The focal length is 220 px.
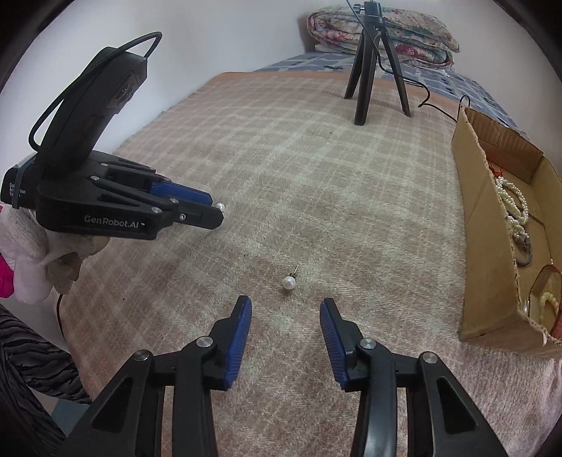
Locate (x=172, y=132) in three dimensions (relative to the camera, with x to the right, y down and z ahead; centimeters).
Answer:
(-20.5, -20.8, 32.5)

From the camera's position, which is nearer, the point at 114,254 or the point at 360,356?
the point at 360,356

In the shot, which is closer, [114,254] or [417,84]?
[114,254]

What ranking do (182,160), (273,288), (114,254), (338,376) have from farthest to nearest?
(182,160) > (114,254) > (273,288) > (338,376)

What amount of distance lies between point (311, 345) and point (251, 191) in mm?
143

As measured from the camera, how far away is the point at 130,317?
0.149 meters

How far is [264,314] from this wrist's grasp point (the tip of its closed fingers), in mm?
17

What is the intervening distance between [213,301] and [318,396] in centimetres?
9.6

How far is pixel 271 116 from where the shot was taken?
0.286 m

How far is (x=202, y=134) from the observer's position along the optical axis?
29.0cm

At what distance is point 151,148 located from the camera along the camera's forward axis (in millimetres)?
310

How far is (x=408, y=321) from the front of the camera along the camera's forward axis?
0.116 metres

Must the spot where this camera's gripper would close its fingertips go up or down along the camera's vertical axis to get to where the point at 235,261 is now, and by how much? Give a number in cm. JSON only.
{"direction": "up", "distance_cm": 2.4}

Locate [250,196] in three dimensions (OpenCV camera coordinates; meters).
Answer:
(-0.030, -0.045, 0.194)

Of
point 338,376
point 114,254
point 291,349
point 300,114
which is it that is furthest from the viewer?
point 300,114

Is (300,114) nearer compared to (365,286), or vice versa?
(365,286)

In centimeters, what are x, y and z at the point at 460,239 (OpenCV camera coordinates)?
(14.9, -0.5, 13.6)

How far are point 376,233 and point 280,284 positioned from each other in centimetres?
8.2

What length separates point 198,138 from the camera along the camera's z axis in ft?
0.932

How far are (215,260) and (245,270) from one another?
28 mm

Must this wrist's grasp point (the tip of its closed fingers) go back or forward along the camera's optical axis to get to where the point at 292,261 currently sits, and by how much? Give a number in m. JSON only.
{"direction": "forward", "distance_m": 0.024}

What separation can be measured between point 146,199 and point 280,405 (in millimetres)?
147

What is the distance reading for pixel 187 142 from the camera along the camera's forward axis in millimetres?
284

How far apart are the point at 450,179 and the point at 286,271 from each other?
0.647 feet

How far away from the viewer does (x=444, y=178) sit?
0.565ft

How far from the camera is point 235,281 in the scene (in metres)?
0.152

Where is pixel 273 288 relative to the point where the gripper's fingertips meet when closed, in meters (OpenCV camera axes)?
(-0.008, -0.007, 0.016)
